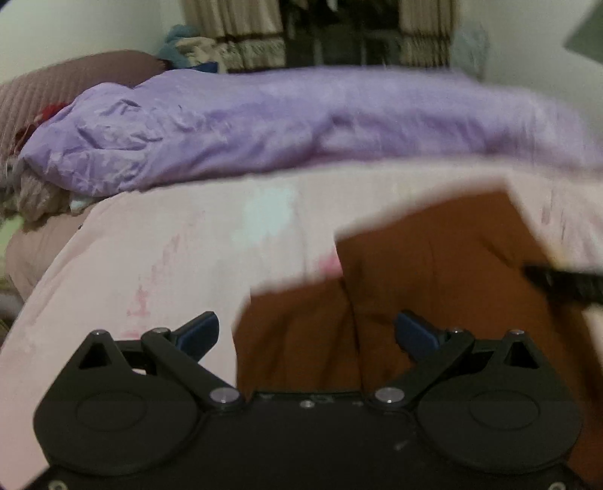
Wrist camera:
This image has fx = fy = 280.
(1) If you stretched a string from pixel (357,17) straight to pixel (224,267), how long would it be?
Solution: 339.3 cm
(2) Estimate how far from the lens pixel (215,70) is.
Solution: 181.6 cm
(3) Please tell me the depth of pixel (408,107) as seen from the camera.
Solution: 53.1 cm
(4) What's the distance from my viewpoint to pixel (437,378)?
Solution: 6.4 cm
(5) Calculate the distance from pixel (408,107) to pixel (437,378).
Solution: 60.1 cm
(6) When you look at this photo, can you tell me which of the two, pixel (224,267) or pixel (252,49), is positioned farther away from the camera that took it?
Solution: Pixel (252,49)
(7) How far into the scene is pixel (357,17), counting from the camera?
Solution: 239.0 cm
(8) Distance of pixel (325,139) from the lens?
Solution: 49.0 cm
